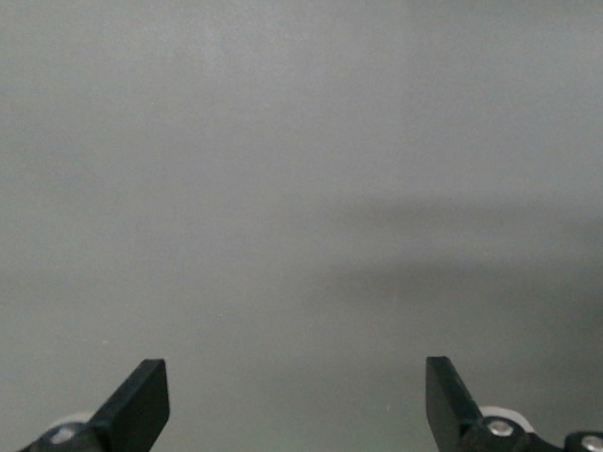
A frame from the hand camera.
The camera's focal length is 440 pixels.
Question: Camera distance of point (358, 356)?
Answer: ~0.577 m

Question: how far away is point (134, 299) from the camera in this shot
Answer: ~0.577 m

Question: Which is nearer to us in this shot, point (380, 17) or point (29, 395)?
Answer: point (380, 17)

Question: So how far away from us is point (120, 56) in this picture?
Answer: ~0.497 m

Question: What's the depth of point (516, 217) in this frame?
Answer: ~0.513 m

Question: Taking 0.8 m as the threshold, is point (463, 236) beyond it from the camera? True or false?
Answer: false

